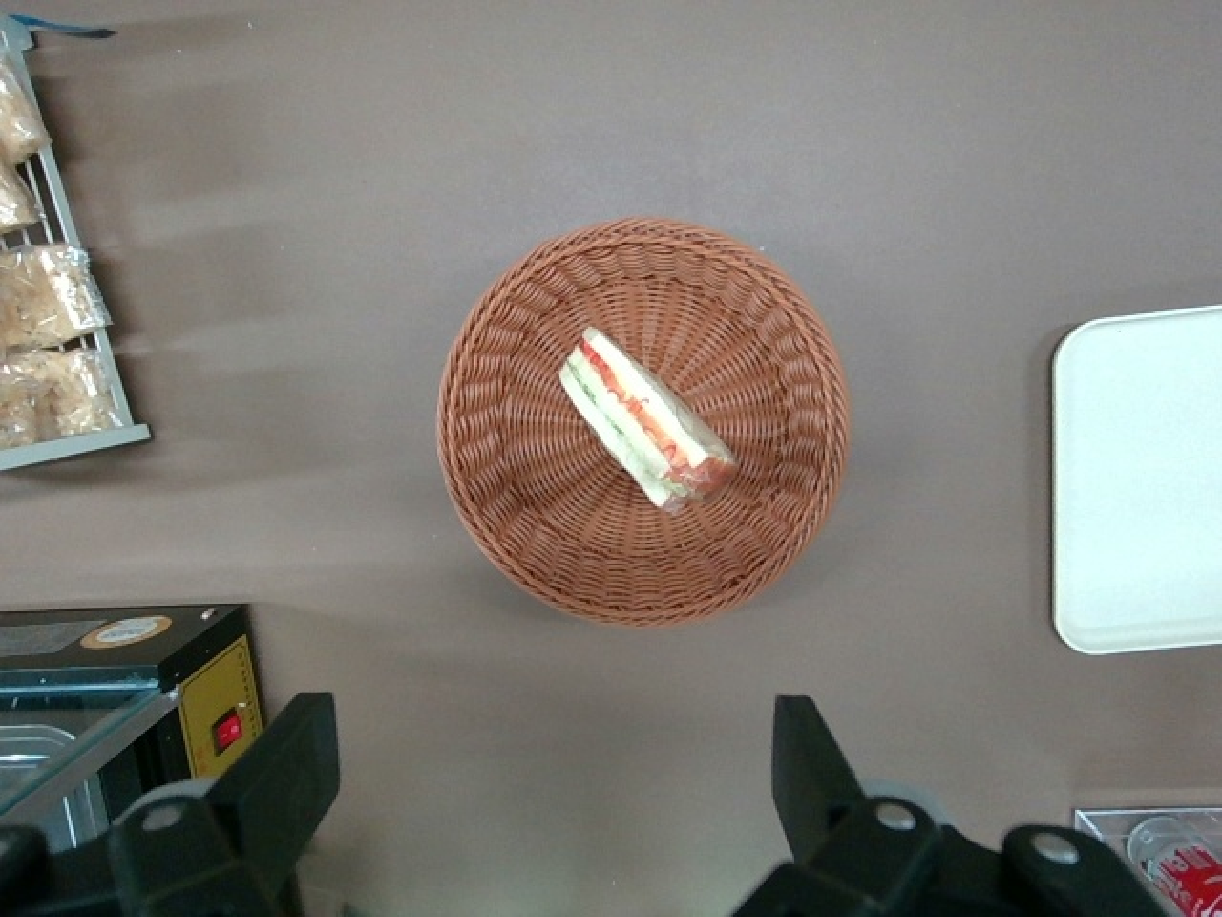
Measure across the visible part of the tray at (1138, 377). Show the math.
Real span ≈ 26.4 cm
Opposite edges: (1137, 316), (1137, 648)
Span in the image = 648 - 316 = 332 px
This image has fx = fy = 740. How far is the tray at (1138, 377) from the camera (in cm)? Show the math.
Depth = focal length · real span / span in the image = 740 · 26.4 / 332 = 58.8 cm
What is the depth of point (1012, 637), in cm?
60.0
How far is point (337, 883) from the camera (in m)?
0.68
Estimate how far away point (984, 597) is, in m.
0.59
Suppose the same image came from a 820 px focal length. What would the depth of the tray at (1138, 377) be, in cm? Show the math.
Depth = focal length · real span / span in the image = 820 · 26.4 / 332 = 65.2 cm
